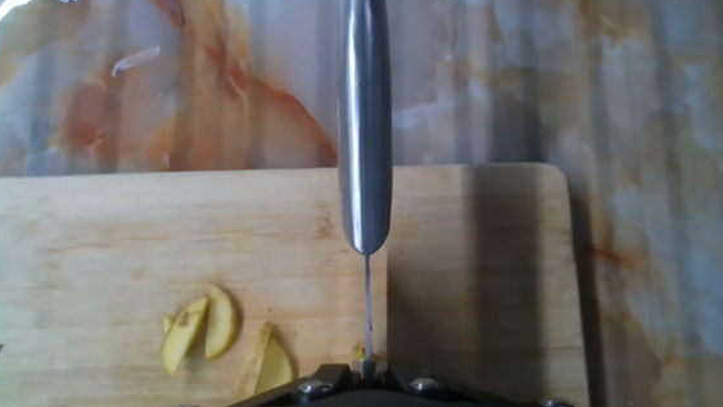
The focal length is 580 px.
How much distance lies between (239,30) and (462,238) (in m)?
0.178

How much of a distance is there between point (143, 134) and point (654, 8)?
31.1 centimetres

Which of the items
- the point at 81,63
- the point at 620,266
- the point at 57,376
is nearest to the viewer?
the point at 57,376

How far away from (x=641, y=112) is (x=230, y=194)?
0.785ft

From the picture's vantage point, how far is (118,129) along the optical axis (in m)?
0.334

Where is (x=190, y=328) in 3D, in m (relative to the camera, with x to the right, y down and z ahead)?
(-0.083, 0.060, 0.284)

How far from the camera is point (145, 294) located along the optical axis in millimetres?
298

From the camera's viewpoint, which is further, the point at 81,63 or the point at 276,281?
the point at 81,63

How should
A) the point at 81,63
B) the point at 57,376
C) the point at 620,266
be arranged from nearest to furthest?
the point at 57,376 < the point at 620,266 < the point at 81,63

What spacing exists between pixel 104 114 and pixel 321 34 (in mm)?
132

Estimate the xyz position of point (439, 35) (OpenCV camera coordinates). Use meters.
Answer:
(0.047, -0.100, 0.345)

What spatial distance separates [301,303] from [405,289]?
0.054m

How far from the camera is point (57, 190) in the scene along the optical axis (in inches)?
12.12

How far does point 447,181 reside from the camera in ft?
1.018

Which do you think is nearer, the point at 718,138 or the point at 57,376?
the point at 57,376

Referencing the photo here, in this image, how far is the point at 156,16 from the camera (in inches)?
13.65

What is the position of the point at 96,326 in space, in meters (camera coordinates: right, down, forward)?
(-0.132, 0.062, 0.295)

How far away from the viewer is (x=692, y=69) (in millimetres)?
341

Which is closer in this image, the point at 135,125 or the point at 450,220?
the point at 450,220

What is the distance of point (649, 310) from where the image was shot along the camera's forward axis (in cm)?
31.5

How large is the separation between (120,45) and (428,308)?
23.2 cm

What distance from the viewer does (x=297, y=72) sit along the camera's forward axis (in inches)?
13.41

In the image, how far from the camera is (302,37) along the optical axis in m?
0.345
